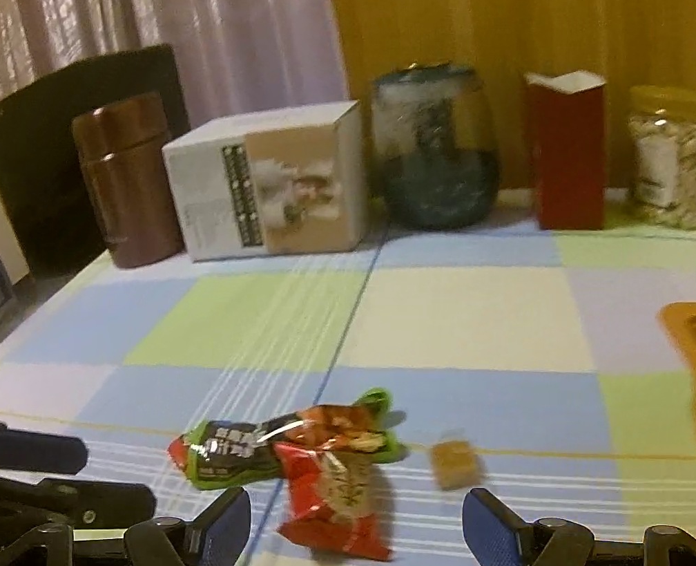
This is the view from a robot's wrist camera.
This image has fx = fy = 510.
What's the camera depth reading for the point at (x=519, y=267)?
It's about 42.7 cm away.
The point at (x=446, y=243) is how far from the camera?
Looks like 49.2 cm.
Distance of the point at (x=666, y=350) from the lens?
Approximately 29.4 cm.
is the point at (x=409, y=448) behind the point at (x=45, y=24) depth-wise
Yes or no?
No
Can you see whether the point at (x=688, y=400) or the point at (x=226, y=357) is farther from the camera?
The point at (x=226, y=357) is the more distant one.
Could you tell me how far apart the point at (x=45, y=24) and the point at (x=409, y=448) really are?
I'd say 189.4 cm.
